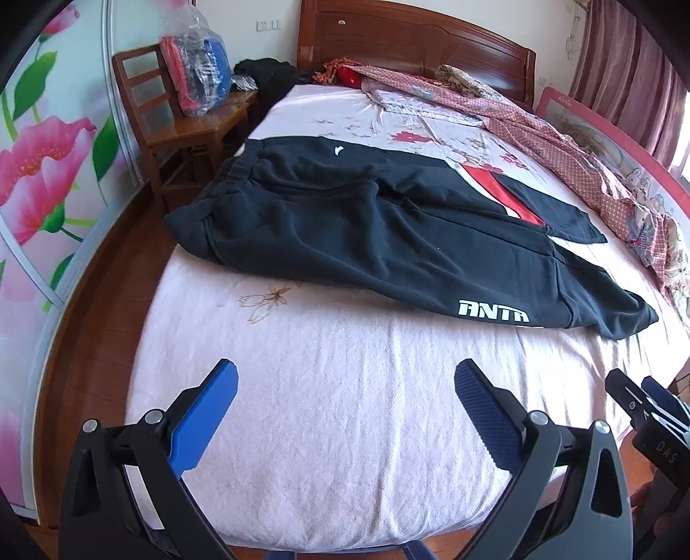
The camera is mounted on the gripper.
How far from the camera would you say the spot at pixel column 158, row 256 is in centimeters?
93.4 centimeters
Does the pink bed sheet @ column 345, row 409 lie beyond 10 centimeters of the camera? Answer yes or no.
yes
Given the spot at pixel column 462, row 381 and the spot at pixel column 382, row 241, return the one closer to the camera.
the spot at pixel column 462, row 381
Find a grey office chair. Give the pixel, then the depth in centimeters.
not in the image
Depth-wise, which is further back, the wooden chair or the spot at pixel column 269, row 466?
the wooden chair
